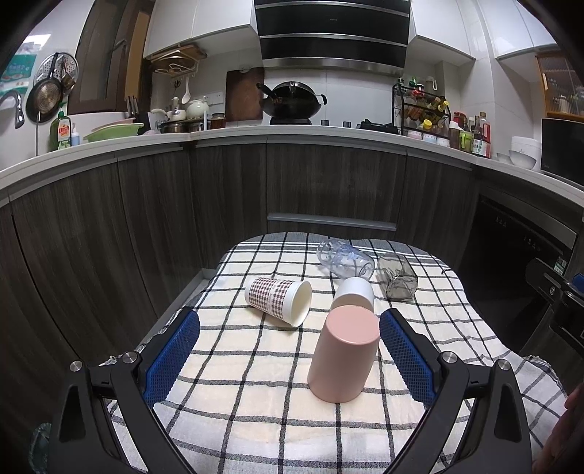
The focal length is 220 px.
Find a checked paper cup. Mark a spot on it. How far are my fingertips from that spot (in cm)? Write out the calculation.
Where the fingertips would meet: at (289, 306), depth ≈ 13.1 cm
Checked paper cup: at (279, 300), depth ≈ 31.3 cm
Forward = object depth - fingertip depth = 31.3 - 13.1 = 18.2 cm
Right of the fingertips ≈ -1.5 cm
Down from the fingertips ≈ 3.9 cm
Distance = √(forward² + right² + down²) = √(18.2² + (-1.5)² + 3.9²) = 18.7 cm
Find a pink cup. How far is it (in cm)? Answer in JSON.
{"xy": [343, 359], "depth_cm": 18.4}
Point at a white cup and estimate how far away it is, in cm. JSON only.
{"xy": [353, 294], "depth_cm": 30.6}
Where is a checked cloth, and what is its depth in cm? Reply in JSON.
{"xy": [237, 365], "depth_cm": 26.1}
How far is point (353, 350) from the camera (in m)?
0.18
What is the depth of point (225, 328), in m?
0.32
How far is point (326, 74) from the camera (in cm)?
108.8
